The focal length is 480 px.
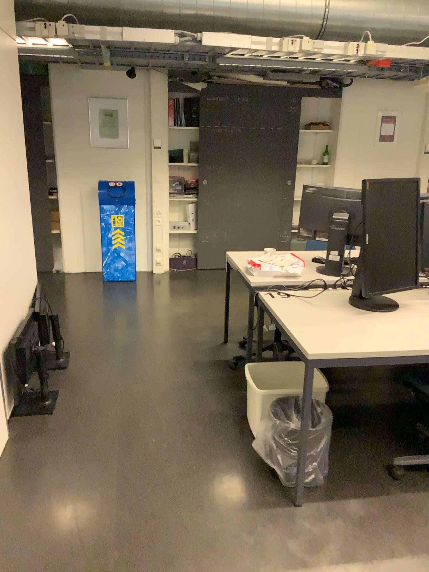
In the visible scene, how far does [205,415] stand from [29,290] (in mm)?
1319

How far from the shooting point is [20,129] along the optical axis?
2.80 meters

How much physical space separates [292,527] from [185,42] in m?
2.98

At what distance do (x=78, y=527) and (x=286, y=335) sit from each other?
3.86 feet

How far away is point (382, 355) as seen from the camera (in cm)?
191

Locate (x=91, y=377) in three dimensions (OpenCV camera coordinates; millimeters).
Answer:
(-810, 650, 3158)

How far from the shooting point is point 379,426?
2686mm

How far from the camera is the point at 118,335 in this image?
12.7 feet

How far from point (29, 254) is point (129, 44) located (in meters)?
1.58

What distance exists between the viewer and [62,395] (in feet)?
9.59

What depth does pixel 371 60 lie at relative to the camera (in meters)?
3.47

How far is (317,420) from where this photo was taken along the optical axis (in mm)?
2236

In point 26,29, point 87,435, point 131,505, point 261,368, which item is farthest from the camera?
point 26,29

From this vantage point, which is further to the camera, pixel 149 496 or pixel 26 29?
pixel 26 29

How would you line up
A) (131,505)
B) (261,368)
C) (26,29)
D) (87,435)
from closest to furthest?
1. (131,505)
2. (87,435)
3. (261,368)
4. (26,29)

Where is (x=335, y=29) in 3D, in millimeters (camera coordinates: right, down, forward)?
(898, -1852, 3514)

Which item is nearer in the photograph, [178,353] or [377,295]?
[377,295]

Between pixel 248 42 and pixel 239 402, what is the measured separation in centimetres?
243

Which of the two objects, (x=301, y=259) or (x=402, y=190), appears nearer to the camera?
(x=402, y=190)

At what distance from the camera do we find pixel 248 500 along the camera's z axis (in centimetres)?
210

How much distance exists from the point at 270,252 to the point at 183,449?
4.95 feet

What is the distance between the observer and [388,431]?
264 centimetres

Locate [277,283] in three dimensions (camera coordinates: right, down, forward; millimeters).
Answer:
(371, 24, 2777)
